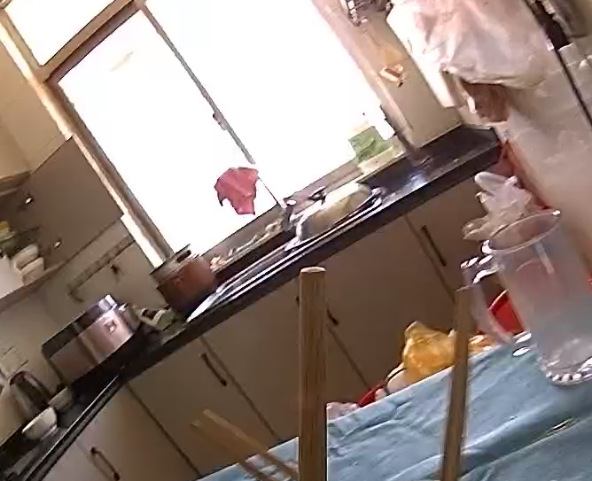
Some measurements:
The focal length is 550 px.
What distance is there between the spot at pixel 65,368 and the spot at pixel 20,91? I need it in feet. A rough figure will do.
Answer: 4
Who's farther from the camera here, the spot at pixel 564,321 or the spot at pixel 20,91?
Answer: spot at pixel 20,91
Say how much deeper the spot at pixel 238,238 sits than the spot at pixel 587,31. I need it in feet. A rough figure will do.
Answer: 6
